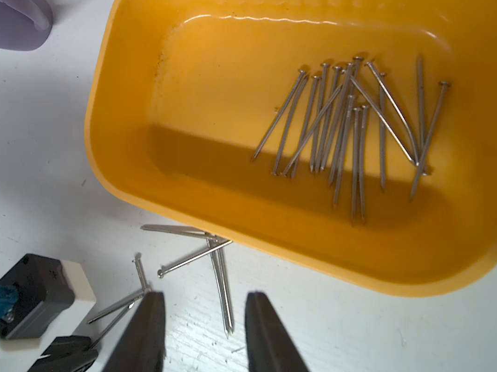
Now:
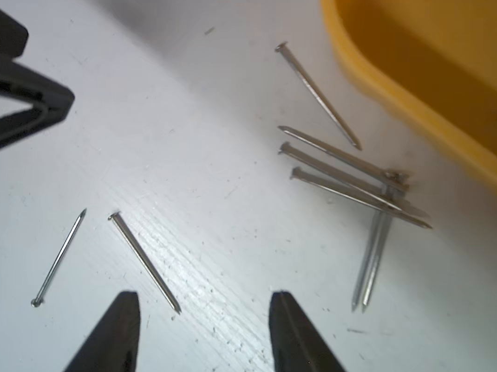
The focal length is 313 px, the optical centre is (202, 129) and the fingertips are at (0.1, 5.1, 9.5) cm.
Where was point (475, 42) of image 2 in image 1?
[220, 122]
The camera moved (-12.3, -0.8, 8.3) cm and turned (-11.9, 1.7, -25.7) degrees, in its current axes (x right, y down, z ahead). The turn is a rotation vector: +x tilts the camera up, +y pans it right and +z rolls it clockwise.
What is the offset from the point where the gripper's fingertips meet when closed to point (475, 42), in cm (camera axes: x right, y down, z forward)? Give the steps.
Match in image 1: (220, 122)
Lens distortion: small
Without the rotation = (220, 122) rotated by (11.9, -1.7, 25.7) degrees = (227, 65)
Disparity in x = 227 − 475 = -248 px
Pixels from centre = 227 − 202 = 25 px
Depth = (focal length × move right − pixels from centre × move ahead) / disparity = (313 × (-12.3) − 25 × 8.3) / (-248) = (-3849.9 − 207.5) / (-248) = -4057.4 / (-248) = 16.4 cm
Right of the camera ≈ 14.3 cm
Down from the camera ≈ -4.2 cm
Offset = (right, down, depth) − fingertips = (14.3, -4.2, 16.4) − (0.1, 5.1, 9.5) = (14.2, -9.3, 6.9) cm
Would the fingertips close on that exact spot? no
